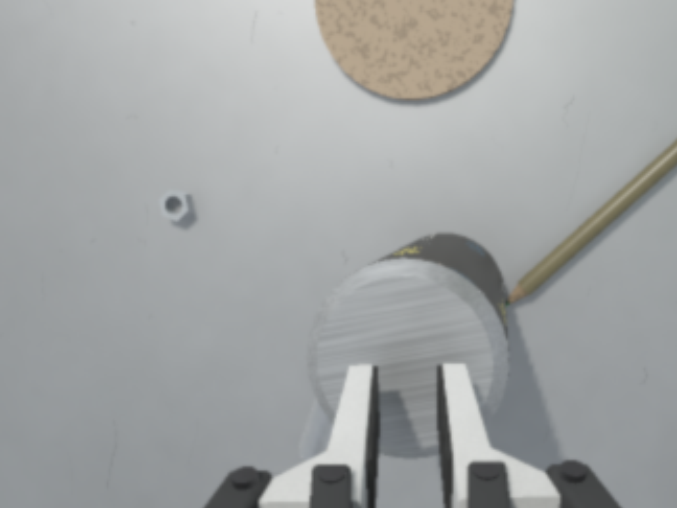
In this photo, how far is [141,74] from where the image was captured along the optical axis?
31.9cm

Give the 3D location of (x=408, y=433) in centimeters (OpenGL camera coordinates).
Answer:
(1.8, -4.6, -16.4)

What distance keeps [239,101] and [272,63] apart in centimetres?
2.3

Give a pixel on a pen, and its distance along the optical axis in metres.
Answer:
(615, 208), 0.264 metres

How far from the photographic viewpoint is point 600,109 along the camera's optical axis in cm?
27.0

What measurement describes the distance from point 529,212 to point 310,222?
0.100 meters

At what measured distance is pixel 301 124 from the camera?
0.302 m

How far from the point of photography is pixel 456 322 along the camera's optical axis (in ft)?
0.522

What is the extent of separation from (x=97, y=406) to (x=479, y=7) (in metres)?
0.263

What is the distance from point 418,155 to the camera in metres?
0.291

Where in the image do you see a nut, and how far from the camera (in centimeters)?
[168,208], 31.7 centimeters

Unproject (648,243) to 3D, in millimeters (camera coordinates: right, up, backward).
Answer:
(134, 5, -270)

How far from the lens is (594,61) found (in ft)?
0.884

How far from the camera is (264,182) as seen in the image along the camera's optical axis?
0.309m

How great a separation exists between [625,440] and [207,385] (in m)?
0.199

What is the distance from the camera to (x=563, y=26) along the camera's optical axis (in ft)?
0.891

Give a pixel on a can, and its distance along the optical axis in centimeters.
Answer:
[414,335], 16.2 centimeters
